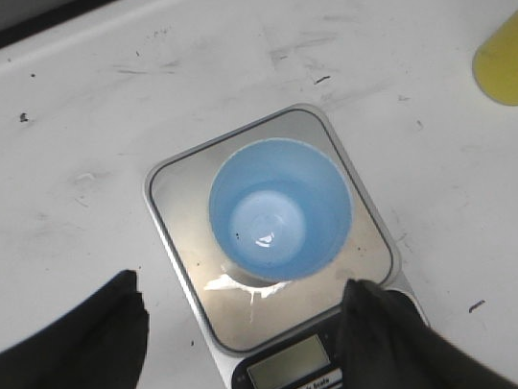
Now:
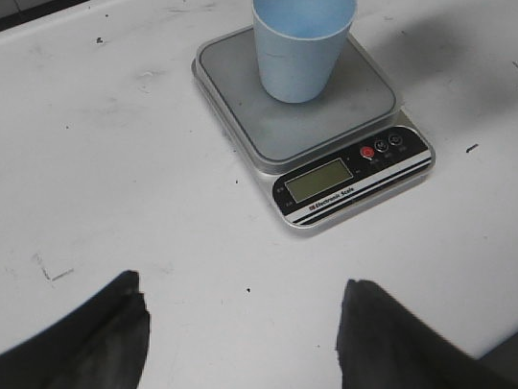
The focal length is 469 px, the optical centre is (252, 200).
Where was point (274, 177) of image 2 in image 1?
[235, 360]
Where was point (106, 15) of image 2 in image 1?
[33, 75]
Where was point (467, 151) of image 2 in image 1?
[470, 310]
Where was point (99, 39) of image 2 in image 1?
[23, 116]
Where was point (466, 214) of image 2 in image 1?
out of view
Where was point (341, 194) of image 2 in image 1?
[313, 387]
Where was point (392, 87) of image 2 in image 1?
[391, 243]
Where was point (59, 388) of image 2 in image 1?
on the gripper
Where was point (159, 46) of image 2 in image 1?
[103, 131]
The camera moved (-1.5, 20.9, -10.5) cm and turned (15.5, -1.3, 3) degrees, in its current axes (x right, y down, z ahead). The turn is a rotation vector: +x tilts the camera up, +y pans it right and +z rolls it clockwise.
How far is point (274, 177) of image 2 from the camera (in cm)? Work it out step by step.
Same point in image 1: (235, 360)
Lens distortion: small
Without the rotation = (235, 360) rotated by (-15.5, 1.3, -3) degrees = (257, 521)
Parallax in y = 521 − 177 = 344 px
Pixels from centre = 521 − 200 = 321 px
Depth = (focal length × move down − pixels from centre × move ahead) / parallax = (469 × 20.9 − 321 × (-10.5)) / 344 = (9802.1 − (-3370.5)) / 344 = 13172.6 / 344 = 38.3 cm
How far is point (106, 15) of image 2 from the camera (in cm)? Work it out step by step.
Same point in image 1: (33, 75)
Lens distortion: small
Without the rotation = (33, 75) rotated by (-15.5, 1.3, -3) degrees = (50, 216)
Parallax in y = 216 − 15 = 201 px
Pixels from centre = 216 − 200 = 16 px
Depth = (focal length × move down − pixels from centre × move ahead) / parallax = (469 × 20.9 − 16 × (-10.5)) / 201 = (9802.1 − (-168)) / 201 = 9970.1 / 201 = 49.6 cm
